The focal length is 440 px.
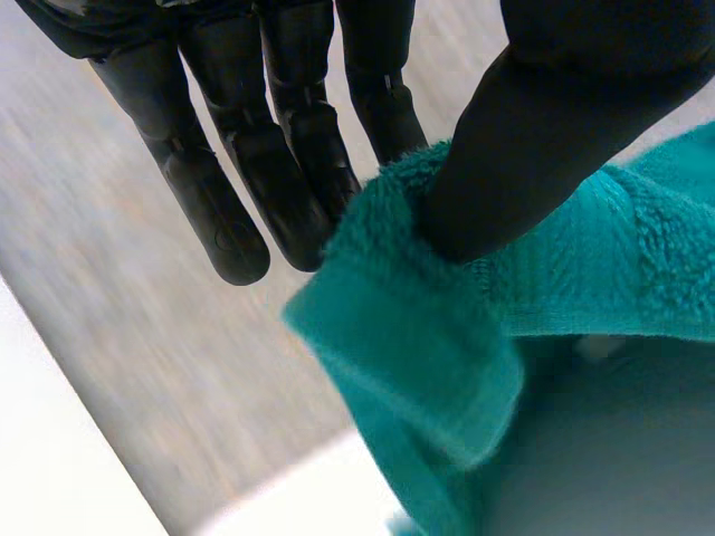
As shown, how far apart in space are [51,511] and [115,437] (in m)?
0.148

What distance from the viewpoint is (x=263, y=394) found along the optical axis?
582mm

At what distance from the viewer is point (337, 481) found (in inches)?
21.18

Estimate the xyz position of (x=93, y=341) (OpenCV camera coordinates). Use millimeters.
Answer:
(-341, 89, 560)

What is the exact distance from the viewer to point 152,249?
1.857 feet

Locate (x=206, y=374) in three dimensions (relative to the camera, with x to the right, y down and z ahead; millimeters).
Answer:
(-200, 135, 575)

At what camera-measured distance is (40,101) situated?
550mm

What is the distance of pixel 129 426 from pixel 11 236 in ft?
0.929

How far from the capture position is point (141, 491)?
1.855 ft

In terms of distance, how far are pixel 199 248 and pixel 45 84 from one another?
0.281 meters

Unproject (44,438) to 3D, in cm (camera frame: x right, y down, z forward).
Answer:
(-33.2, 17.6, 45.9)

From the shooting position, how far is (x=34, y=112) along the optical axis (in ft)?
1.801

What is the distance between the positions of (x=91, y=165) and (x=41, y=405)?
29.5 cm

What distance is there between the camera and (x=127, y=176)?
1.844 ft

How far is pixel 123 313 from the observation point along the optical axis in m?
0.563

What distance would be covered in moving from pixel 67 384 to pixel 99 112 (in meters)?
0.346

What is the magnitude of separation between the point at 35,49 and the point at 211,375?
0.469m

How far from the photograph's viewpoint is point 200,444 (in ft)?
1.886
